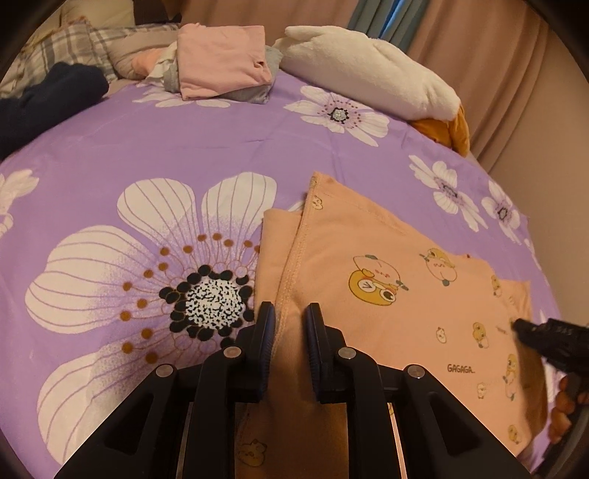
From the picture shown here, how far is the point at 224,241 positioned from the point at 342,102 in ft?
1.62

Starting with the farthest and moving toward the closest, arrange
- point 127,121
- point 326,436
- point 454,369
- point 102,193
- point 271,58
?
point 271,58
point 127,121
point 102,193
point 454,369
point 326,436

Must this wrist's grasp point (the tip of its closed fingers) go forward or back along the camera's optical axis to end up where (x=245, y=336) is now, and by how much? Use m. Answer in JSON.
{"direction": "back", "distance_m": 0.039}

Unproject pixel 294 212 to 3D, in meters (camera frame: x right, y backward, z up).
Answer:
(0.001, -0.166, 0.029)

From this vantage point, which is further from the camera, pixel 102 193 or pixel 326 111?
pixel 326 111

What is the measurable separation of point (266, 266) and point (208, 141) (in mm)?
182

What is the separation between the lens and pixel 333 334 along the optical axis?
9.4 cm

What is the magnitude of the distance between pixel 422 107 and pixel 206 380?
2.107ft

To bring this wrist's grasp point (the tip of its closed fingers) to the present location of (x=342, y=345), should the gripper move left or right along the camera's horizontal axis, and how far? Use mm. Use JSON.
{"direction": "right", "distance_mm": 21}

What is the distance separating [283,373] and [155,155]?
8.66 inches

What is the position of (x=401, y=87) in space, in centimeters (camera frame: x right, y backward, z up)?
(25.6, -38.6, 39.1)

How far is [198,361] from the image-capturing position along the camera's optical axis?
0.294 ft

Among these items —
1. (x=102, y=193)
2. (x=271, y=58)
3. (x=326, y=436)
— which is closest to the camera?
(x=326, y=436)

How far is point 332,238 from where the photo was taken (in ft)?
0.51

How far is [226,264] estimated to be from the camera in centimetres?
12.9

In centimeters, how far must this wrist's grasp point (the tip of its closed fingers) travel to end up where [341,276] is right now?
3.6

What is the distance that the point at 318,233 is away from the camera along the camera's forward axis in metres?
0.15

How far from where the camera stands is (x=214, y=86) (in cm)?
34.0

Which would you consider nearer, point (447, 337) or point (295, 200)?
point (447, 337)

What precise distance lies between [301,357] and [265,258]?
62mm

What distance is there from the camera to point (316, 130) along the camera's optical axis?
346 millimetres

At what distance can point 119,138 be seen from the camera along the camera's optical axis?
188 mm

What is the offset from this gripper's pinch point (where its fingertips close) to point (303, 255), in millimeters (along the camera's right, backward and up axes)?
(6, -7, 33)

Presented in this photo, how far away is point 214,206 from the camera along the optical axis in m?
0.16

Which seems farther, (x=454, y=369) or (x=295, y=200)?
(x=295, y=200)

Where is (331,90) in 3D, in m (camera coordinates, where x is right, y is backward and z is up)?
(0.094, -0.454, 0.403)

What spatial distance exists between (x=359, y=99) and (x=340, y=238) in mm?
486
